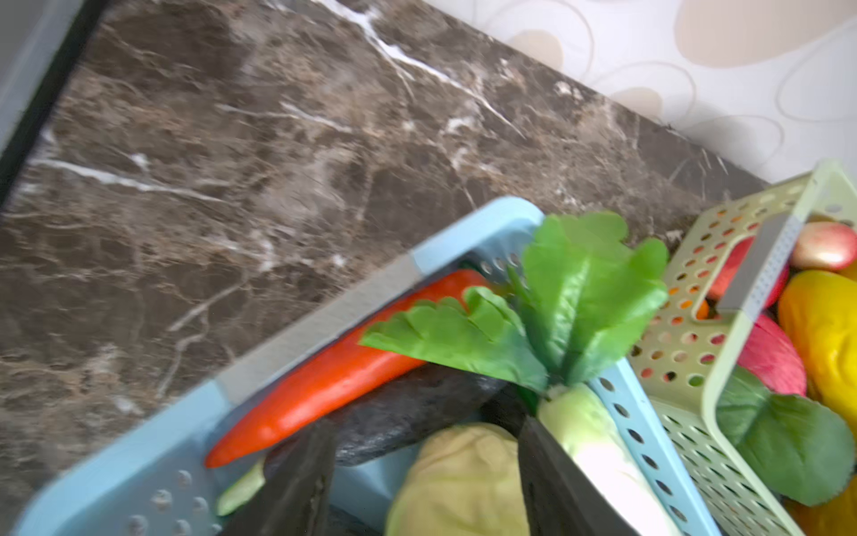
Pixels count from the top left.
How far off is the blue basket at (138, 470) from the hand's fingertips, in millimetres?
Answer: 92 mm
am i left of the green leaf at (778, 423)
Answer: yes
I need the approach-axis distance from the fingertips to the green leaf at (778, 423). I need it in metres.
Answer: 0.050 m
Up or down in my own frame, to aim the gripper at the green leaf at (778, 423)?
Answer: down
